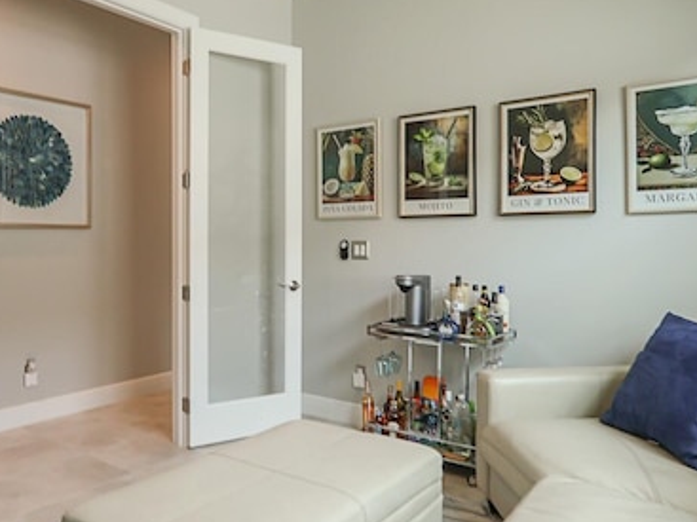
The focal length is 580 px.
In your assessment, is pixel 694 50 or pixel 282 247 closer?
pixel 694 50

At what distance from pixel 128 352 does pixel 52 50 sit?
211 cm

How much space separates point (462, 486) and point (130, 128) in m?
3.04

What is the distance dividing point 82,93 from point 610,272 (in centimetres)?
325

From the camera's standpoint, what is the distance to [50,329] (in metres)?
3.44

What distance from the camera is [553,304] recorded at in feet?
10.2

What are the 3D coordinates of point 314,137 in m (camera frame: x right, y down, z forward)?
(-0.24, -0.83, 3.78)

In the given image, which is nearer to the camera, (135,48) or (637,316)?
(637,316)

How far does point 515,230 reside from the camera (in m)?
3.17

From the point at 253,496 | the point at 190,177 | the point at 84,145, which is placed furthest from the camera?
the point at 84,145

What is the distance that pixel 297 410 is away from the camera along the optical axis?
356 centimetres

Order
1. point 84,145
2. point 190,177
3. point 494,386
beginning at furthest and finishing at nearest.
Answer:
point 84,145 → point 190,177 → point 494,386

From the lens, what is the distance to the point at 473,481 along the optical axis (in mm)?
2935

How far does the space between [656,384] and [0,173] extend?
3.35 m

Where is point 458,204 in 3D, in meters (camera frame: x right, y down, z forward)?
(0.59, -0.33, 3.30)

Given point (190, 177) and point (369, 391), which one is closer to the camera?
point (190, 177)

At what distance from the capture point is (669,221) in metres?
2.83

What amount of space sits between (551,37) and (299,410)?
2.50m

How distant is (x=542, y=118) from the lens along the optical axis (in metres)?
3.04

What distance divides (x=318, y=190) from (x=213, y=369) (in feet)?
4.36

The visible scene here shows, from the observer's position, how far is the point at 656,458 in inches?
81.4

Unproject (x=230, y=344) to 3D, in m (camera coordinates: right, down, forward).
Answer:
(-0.71, 0.49, 3.37)

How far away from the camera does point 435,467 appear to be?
2160 mm
